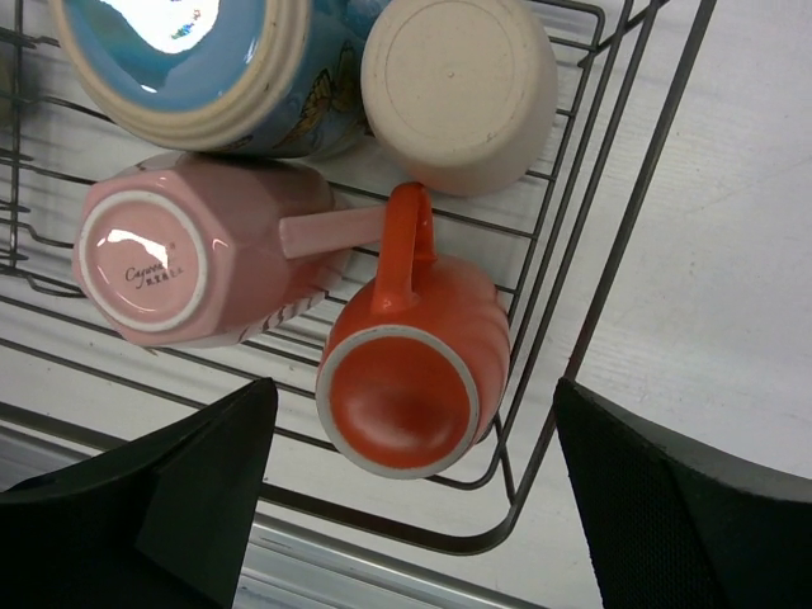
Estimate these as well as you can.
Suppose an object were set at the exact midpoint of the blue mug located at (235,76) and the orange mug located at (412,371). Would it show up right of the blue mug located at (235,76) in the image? Yes.
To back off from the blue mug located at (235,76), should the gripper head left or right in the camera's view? Right.
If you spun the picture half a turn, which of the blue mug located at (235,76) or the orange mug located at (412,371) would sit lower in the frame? The blue mug.
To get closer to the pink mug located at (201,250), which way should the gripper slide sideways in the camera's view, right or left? Left.
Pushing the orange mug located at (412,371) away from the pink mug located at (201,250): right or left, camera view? Right.
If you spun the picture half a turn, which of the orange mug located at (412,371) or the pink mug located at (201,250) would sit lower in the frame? The pink mug.
